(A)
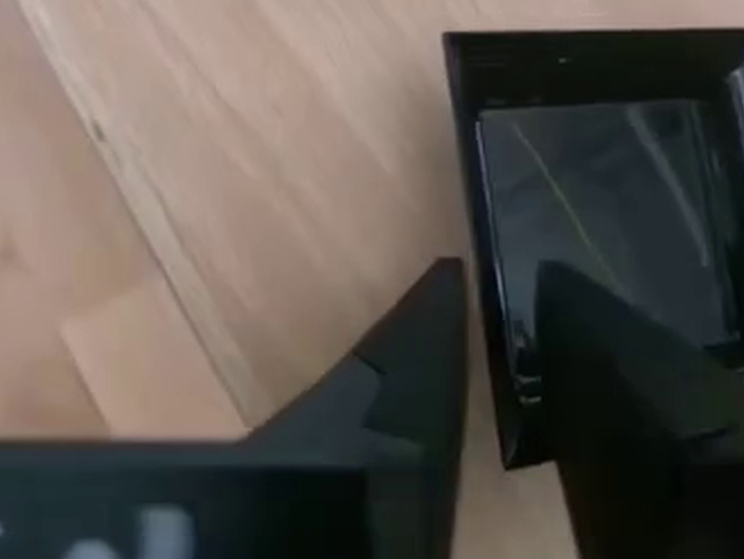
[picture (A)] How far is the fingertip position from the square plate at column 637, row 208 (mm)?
The gap is 31 millimeters.

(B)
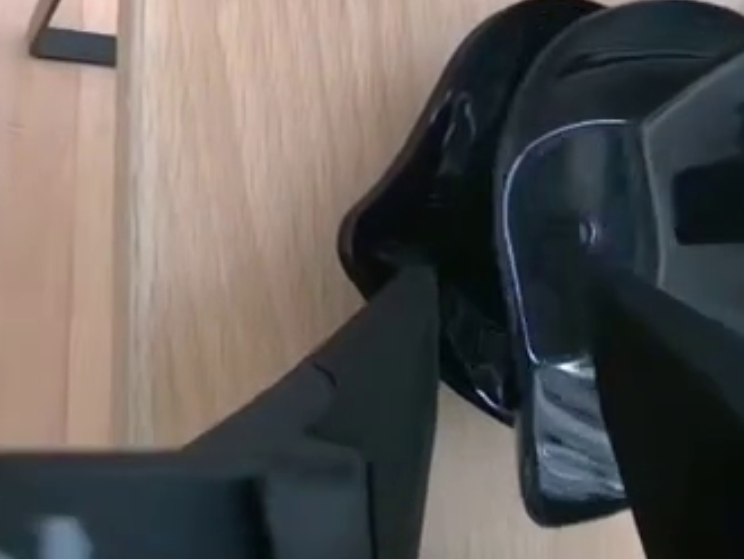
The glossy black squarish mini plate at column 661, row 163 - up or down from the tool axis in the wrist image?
I'd say up.

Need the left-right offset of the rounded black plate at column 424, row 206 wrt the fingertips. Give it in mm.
Roughly 12 millimeters to the left.

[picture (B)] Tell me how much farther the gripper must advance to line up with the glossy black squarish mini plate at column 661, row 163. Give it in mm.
Roughly 27 millimeters.

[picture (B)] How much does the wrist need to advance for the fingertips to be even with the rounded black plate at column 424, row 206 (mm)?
About 20 millimeters, forward only.

